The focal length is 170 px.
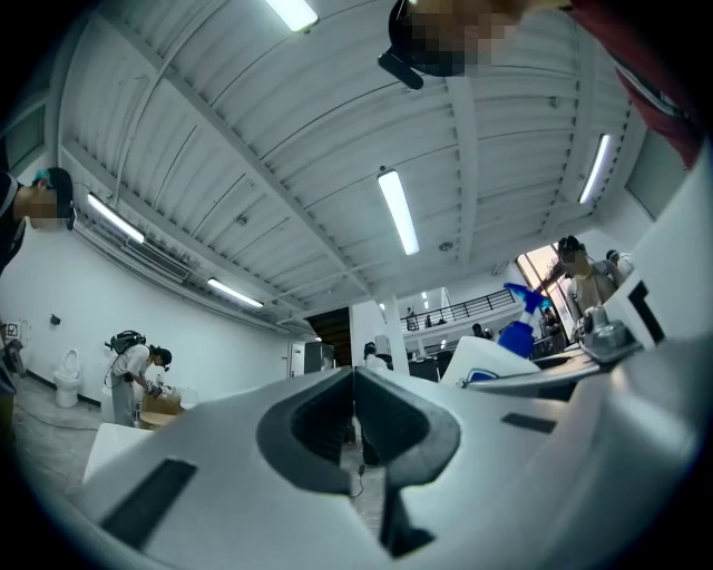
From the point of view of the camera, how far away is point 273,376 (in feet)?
13.04

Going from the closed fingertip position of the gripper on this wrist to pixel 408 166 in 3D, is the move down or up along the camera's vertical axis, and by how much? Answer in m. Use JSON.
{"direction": "up", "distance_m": 1.220}

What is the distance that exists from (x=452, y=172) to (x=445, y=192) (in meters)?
0.25

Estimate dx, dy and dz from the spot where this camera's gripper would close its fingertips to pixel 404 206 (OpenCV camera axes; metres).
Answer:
(0.460, -0.806, 1.394)

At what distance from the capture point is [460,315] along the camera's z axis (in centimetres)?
725.2

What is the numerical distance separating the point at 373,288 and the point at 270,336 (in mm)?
3269

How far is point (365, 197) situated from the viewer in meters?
1.72

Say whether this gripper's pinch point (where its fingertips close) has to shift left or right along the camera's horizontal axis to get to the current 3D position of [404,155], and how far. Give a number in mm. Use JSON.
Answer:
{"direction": "right", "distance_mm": 448}

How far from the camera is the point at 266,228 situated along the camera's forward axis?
6.447ft

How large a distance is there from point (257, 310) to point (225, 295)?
2.820 ft

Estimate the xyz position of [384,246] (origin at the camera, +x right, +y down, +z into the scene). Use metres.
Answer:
(0.420, -0.557, 2.431)

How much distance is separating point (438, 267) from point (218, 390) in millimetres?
5114

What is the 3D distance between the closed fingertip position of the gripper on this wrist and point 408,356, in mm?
3173

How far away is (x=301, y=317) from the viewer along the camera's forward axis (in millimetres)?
3937

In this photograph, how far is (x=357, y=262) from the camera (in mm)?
2718

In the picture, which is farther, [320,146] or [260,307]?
[260,307]

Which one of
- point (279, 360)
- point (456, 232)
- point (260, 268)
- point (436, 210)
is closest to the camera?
point (436, 210)

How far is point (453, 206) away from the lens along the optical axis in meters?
1.83

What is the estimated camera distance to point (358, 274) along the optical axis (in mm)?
2879

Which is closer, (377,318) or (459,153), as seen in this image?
(459,153)

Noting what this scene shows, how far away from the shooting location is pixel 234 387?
2.90 m

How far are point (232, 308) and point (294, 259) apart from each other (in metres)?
2.18

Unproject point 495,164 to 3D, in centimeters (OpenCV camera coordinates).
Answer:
(152.7, -132.5, 128.7)

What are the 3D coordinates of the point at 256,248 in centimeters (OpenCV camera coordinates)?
(-147.7, -52.2, 223.7)

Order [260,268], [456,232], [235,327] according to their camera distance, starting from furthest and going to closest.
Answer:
[235,327] > [260,268] > [456,232]

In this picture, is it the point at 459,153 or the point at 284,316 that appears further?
the point at 284,316

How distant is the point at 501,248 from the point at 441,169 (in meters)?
2.15
